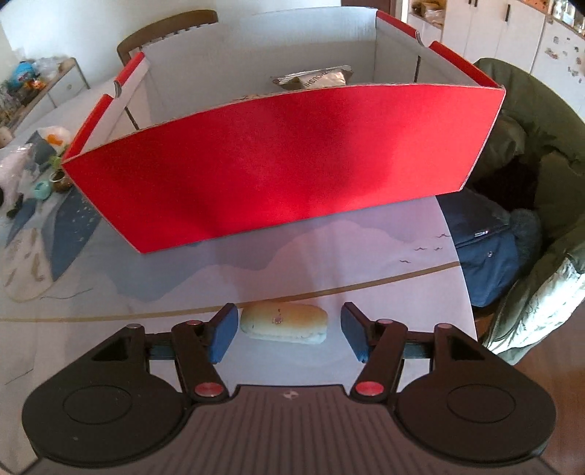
1. If I'm looking through this camera, how far away is the spot at pixel (373, 148)?
I'd estimate 14.9 cm.
2. Let me know the depth of the spot at pixel (233, 252).
Around 19.8 cm.
3. Depth of the spot at pixel (239, 356) from the viewer?
It's roughly 16.0 cm from the lens.
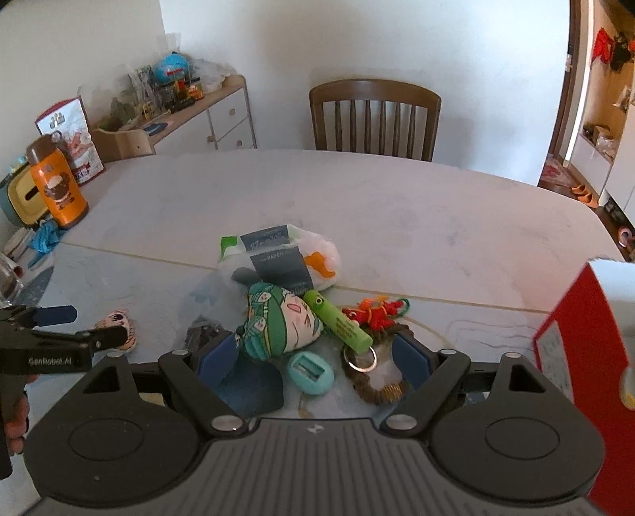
4. If I'm looking through this camera, how far away is the spot at pixel (276, 331)?
I'd estimate 21.9 cm.
5. Let me know the depth of the spot at pixel (478, 149).
Around 102.0 cm.
6. Depth of the spot at pixel (293, 311) from the viewer?
It's roughly 23.4 cm from the lens.
